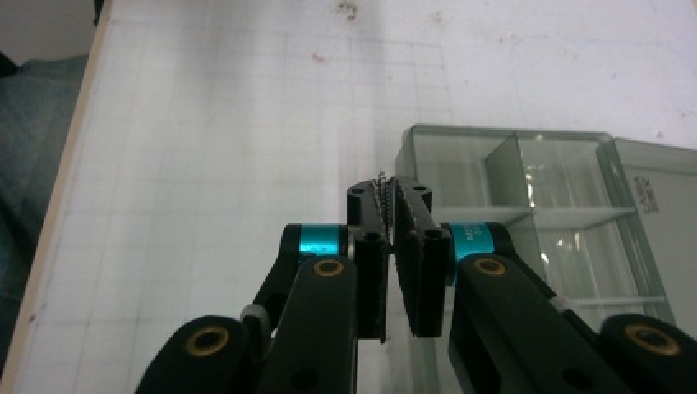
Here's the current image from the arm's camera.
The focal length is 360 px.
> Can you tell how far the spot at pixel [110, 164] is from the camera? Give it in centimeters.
~21 cm
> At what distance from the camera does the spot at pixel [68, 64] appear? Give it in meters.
~0.34 m
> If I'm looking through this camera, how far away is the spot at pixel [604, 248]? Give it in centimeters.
~23 cm
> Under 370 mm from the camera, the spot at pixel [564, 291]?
yes
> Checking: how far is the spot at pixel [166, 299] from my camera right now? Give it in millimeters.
~190 mm
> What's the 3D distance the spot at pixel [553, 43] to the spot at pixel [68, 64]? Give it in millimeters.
~446 mm
